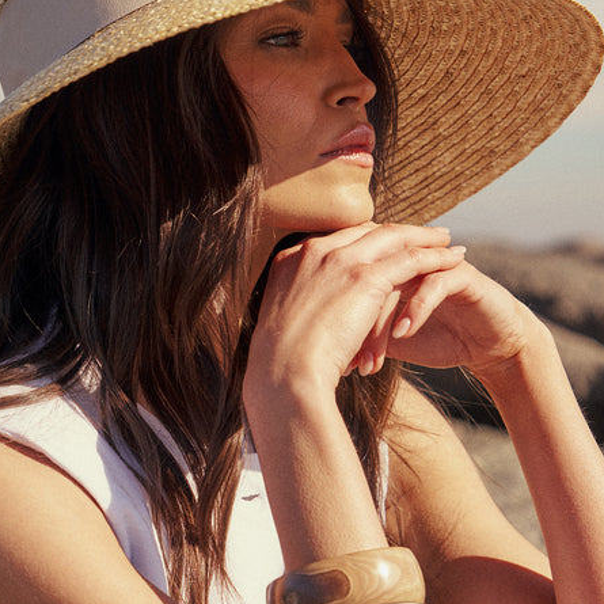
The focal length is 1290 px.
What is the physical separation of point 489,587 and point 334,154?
0.76 metres

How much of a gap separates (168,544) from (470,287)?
0.61 meters

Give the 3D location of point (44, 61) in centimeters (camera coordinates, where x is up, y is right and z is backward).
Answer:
(38, -41, -202)

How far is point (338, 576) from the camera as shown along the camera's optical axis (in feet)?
5.07

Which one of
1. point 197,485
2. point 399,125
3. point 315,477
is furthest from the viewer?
point 399,125

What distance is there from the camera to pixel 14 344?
1.94 meters

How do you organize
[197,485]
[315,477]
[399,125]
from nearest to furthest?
1. [315,477]
2. [197,485]
3. [399,125]

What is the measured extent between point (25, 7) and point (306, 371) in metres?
0.81

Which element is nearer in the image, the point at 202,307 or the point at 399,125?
the point at 202,307

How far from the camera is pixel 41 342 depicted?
1.92 meters

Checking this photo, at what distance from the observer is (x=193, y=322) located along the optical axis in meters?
1.96

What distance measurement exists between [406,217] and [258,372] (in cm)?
110

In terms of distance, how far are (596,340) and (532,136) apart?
386 centimetres

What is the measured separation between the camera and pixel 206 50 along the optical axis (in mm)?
1924

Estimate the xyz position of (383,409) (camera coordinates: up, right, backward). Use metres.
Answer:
(-0.19, 0.14, -2.30)

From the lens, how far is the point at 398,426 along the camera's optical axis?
2.38 m

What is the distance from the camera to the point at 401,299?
6.53 feet

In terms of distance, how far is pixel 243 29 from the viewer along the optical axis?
1.94 m

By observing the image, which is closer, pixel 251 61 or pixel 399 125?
pixel 251 61

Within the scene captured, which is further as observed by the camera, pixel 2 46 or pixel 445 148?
pixel 445 148

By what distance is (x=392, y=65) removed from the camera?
249cm

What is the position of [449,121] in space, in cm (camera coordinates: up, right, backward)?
(37, 30, -262)

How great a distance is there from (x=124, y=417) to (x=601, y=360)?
12.7ft
